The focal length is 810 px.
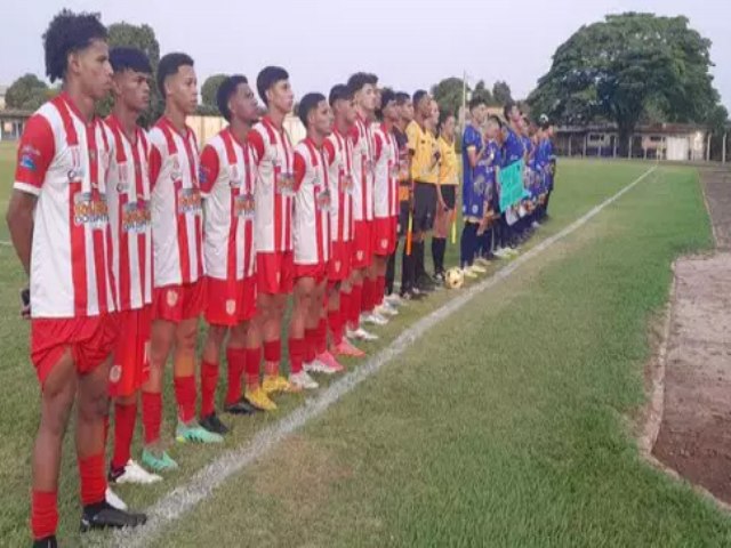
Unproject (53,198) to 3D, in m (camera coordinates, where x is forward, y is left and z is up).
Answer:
(3.12, 1.21, 0.29)

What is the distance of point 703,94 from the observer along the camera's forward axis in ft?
220

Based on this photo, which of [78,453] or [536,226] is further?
[536,226]

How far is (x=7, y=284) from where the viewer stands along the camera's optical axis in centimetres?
920

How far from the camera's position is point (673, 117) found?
67375 millimetres

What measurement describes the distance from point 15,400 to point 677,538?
3988 mm

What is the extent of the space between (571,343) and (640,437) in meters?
1.96

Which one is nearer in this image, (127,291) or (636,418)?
(127,291)

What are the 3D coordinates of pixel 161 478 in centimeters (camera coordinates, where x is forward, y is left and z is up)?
(406, 103, -103)

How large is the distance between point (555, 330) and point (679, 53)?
67254 millimetres

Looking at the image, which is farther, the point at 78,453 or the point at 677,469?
the point at 677,469

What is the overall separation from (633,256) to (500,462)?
26.7ft

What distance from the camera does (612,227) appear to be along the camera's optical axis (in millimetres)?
15648

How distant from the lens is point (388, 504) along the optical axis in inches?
148

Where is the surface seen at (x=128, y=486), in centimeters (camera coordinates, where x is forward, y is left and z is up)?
(397, 117, -105)

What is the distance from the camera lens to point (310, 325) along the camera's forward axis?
19.5 feet

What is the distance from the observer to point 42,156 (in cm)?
305

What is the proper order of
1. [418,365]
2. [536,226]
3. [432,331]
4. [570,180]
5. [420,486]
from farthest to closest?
[570,180] → [536,226] → [432,331] → [418,365] → [420,486]

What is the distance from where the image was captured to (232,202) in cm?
470

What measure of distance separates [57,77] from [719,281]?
359 inches

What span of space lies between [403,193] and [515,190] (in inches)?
182

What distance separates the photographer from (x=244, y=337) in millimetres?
5043

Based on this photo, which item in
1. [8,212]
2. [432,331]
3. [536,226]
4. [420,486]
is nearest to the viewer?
[8,212]
